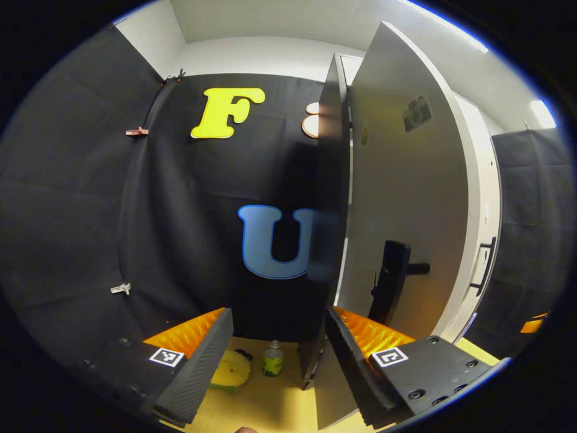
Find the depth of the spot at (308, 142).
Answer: Looks like 27.0 inches.
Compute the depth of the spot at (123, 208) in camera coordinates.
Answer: Depth: 22.5 inches.
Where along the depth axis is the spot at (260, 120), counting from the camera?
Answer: I'd estimate 27.2 inches.
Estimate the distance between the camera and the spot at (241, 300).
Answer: Maybe 26.8 inches.
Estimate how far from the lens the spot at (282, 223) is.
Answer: The camera is 26.8 inches from the spot at (282, 223).
